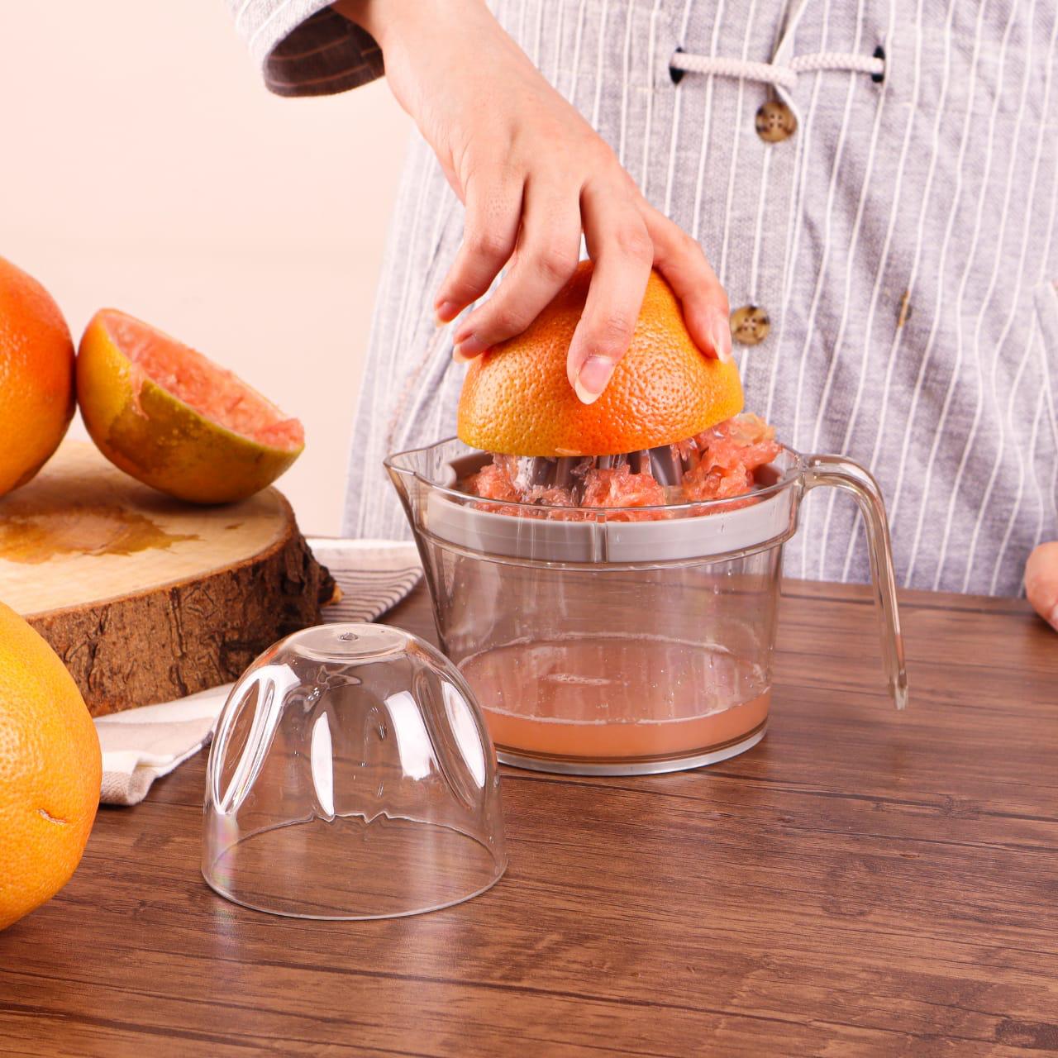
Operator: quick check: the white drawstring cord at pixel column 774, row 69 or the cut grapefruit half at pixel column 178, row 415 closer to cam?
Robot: cut grapefruit half
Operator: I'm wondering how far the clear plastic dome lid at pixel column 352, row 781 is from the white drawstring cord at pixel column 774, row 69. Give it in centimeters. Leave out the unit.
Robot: 46.3
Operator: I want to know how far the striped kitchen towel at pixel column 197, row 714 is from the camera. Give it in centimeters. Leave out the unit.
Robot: 70.0
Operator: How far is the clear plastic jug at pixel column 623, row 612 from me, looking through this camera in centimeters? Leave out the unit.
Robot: 67.3
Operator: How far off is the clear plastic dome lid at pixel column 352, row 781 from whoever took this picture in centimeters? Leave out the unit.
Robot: 59.8
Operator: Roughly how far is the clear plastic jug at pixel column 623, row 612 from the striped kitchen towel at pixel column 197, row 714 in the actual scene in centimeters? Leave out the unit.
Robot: 15.9
